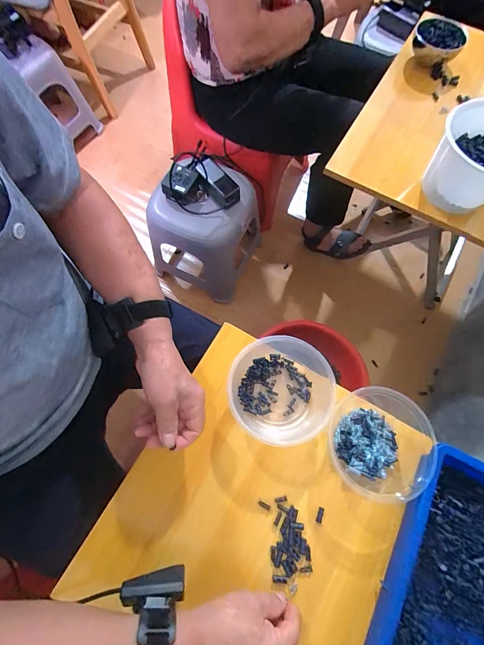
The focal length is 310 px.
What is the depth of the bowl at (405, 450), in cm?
41.5
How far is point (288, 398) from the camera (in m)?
0.418
